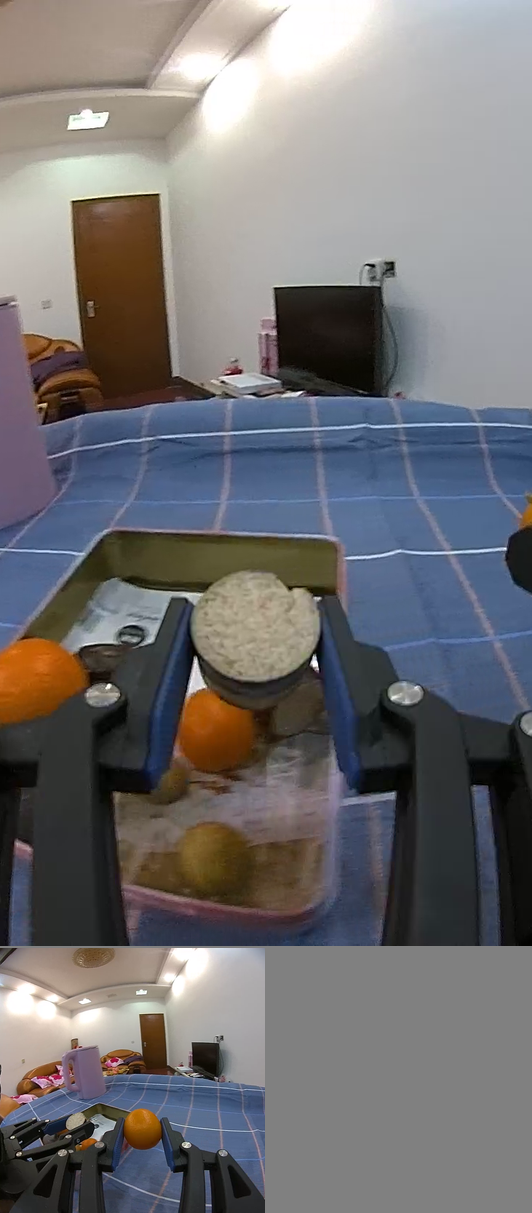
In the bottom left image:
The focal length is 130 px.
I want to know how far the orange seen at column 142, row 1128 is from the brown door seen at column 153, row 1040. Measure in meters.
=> 4.475 meters
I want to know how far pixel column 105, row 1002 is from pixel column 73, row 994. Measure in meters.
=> 1.342 meters
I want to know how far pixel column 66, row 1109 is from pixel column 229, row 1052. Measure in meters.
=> 1.688 meters
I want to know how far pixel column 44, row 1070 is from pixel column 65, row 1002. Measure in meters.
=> 2.487 meters
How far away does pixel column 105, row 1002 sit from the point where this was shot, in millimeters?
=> Depth: 3907 millimeters.
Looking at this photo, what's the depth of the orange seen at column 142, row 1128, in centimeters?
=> Close to 9.6 centimeters.
